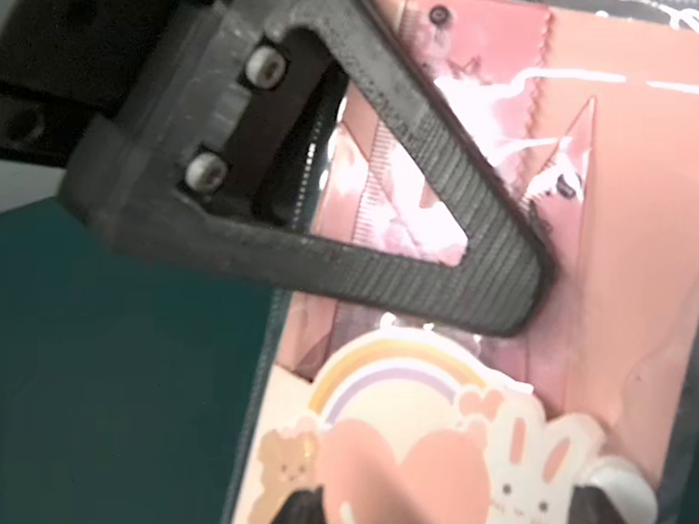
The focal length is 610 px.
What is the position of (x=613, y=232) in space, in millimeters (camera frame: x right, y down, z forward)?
(49, -5, 108)

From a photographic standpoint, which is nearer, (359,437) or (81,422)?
(359,437)

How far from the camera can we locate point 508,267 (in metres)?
0.106

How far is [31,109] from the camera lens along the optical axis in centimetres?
10.8

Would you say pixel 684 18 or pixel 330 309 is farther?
pixel 330 309

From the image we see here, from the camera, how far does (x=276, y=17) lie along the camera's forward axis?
10.8 cm

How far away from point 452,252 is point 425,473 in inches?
1.54

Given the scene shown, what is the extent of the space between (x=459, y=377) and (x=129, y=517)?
369 mm

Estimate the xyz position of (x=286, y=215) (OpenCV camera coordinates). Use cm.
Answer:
(-1.2, -1.0, 12.9)

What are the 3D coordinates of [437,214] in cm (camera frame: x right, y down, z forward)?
(1.7, -0.9, 11.5)

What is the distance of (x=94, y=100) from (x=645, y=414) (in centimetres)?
11.0

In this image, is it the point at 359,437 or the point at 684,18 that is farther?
the point at 359,437

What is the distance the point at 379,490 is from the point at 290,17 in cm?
8.4

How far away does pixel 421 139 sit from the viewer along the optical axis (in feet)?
0.355

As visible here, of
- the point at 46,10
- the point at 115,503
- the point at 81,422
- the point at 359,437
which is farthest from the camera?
the point at 81,422

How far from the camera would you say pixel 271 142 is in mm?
123

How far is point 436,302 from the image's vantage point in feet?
0.363

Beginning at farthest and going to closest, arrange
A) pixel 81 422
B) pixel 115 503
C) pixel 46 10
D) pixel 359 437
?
1. pixel 81 422
2. pixel 115 503
3. pixel 359 437
4. pixel 46 10

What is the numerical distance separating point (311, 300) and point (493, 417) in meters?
0.042

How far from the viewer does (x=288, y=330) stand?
5.16 inches

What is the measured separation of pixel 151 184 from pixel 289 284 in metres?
0.030

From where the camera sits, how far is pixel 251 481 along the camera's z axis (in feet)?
0.440

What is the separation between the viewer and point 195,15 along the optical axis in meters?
0.109
